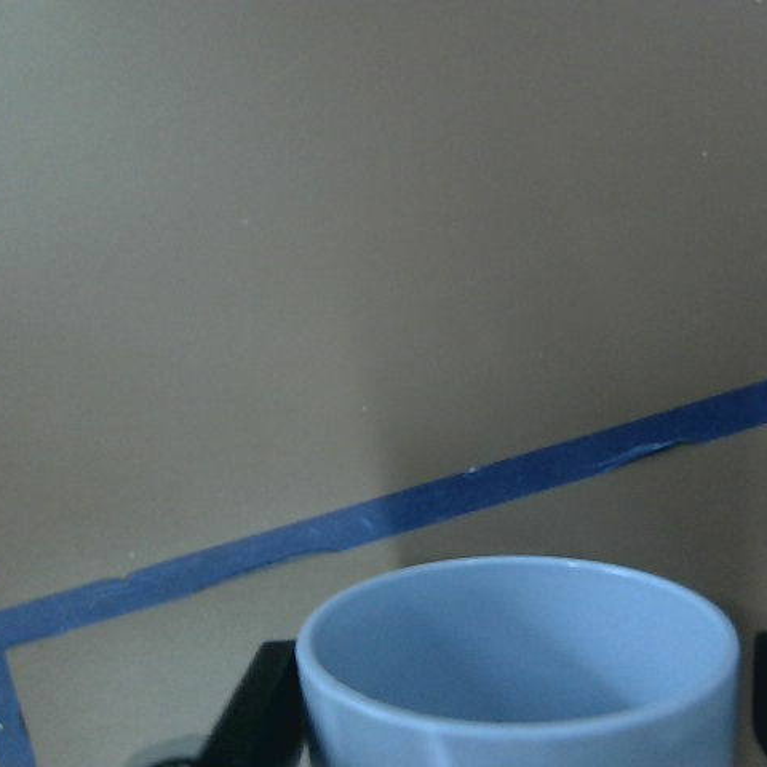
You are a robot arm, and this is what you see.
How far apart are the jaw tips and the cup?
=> 1.0 cm
